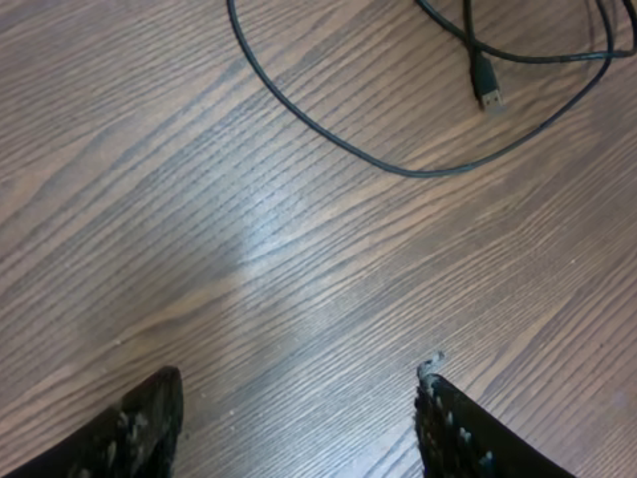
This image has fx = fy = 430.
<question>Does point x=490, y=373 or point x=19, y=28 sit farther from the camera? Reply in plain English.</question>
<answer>When point x=490, y=373 and point x=19, y=28 are compared by camera distance, the farther is point x=490, y=373.</answer>
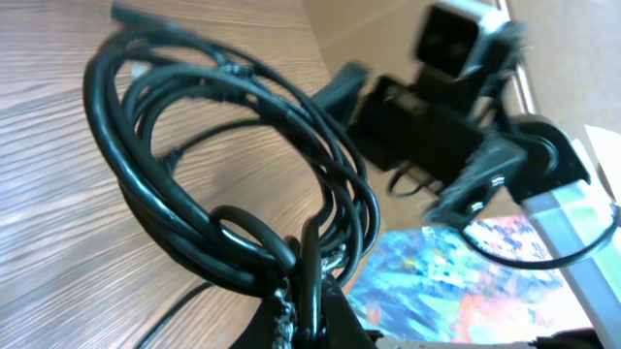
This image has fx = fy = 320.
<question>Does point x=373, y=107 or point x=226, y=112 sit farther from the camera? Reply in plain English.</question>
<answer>When point x=373, y=107 and point x=226, y=112 are compared by camera distance, the farther is point x=226, y=112.</answer>
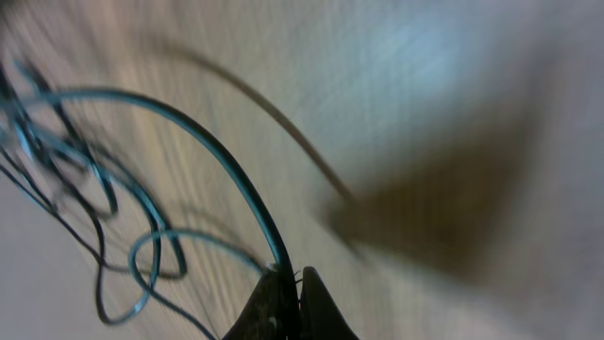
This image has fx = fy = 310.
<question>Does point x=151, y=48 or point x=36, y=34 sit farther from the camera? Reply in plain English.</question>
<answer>When point x=151, y=48 and point x=36, y=34 are compared by camera distance, the farther is point x=36, y=34.</answer>
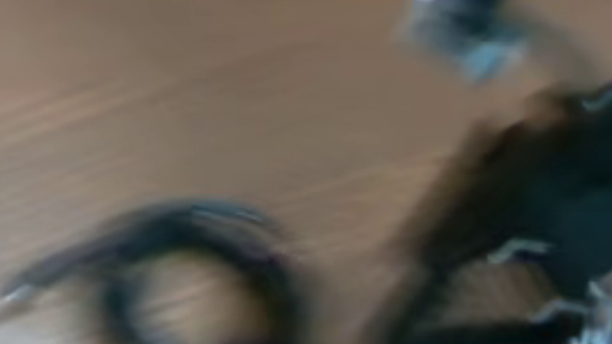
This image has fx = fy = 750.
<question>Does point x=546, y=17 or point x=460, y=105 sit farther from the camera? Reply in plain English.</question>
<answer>When point x=546, y=17 and point x=460, y=105 are compared by camera distance, the farther is point x=546, y=17.</answer>
